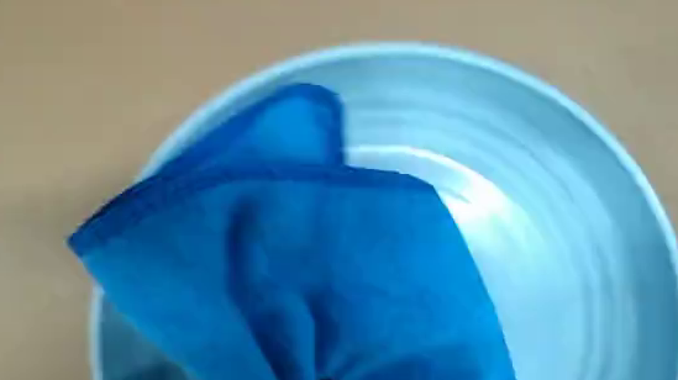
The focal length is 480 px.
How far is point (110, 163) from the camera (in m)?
0.18
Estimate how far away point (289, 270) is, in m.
0.14
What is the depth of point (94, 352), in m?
0.16
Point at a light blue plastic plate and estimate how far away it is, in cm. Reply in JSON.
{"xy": [565, 225], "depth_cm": 16.7}
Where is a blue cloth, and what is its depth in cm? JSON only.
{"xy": [329, 260], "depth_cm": 14.3}
